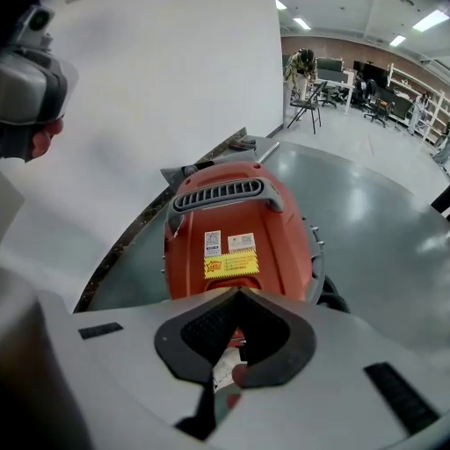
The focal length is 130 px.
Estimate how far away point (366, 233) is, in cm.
53.3
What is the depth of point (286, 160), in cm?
89.0
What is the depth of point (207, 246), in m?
0.156
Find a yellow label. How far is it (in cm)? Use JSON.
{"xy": [231, 263], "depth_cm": 14.3}
